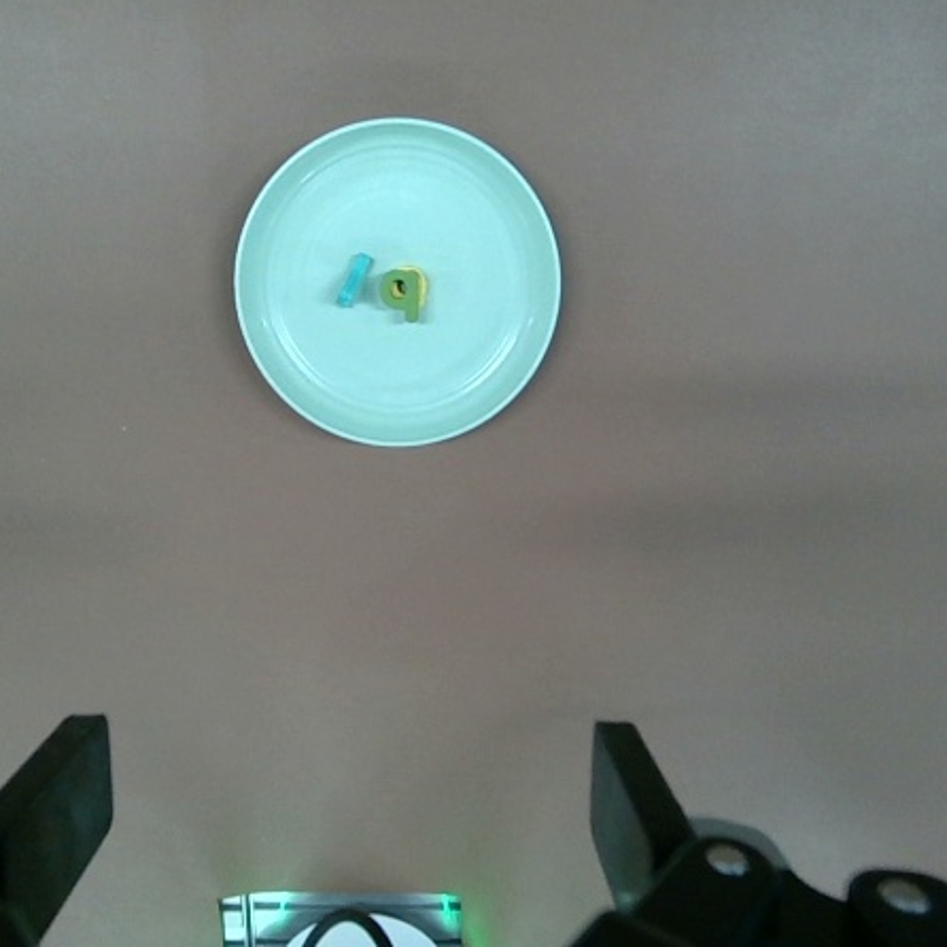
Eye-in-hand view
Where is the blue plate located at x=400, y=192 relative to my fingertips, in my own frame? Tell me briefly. Looks like 6mm to the right, 171mm up and 360mm forward.
